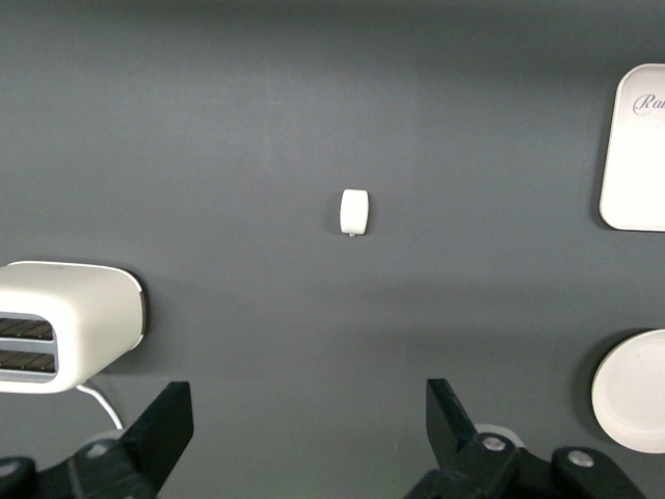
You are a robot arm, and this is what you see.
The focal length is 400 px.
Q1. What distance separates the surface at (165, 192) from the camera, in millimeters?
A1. I'd estimate 602 millimeters.

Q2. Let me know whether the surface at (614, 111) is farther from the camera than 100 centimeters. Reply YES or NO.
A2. NO

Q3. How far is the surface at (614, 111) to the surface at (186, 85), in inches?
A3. Straight line: 23.6 inches.

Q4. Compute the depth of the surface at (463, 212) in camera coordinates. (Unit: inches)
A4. Looks like 23.0 inches.

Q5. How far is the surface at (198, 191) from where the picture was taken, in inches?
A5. Close to 23.6 inches.

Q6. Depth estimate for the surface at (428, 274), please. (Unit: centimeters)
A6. 60.4 centimeters.

